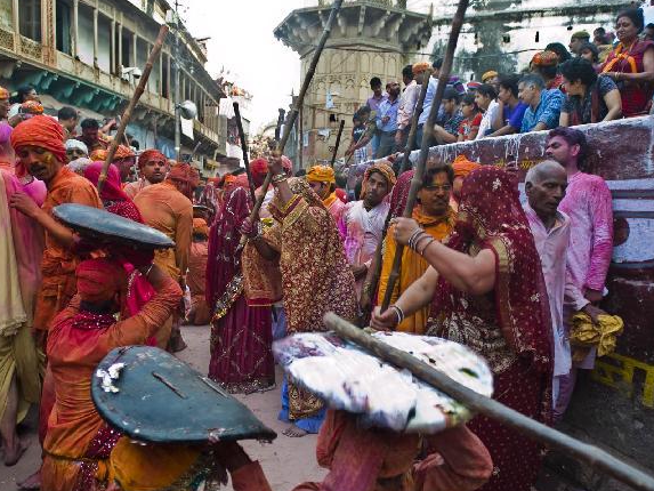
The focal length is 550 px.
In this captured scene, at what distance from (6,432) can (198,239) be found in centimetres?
591

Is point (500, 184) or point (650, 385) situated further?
point (650, 385)

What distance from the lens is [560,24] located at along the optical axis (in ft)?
76.5

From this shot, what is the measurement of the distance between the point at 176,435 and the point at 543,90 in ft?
24.4

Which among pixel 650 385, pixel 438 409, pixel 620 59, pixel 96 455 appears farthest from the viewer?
pixel 620 59

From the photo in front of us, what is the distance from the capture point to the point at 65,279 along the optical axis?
3808 millimetres

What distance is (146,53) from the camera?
26651 mm

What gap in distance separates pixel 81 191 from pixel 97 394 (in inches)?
101

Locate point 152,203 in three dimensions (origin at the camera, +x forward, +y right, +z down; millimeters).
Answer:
(5549, -1768, -416)

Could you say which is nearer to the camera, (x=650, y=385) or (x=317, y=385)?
(x=317, y=385)

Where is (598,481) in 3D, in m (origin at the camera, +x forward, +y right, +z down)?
(3.79, 1.91, 1.66)

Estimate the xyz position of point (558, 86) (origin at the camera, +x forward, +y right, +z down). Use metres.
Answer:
(7.24, 2.99, -2.04)

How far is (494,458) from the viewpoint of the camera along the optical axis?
310 centimetres

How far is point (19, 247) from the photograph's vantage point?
408 centimetres

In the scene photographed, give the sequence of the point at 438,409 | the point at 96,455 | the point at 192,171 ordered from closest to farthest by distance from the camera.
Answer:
1. the point at 438,409
2. the point at 96,455
3. the point at 192,171

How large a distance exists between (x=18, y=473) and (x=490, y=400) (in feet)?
12.5

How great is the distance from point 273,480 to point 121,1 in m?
23.9

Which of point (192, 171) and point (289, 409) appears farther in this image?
point (192, 171)

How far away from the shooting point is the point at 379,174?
5566mm

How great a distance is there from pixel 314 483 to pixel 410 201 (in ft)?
4.17

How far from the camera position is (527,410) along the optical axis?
3.06 meters

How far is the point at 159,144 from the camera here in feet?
95.5

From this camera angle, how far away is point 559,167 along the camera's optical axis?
3.34 metres
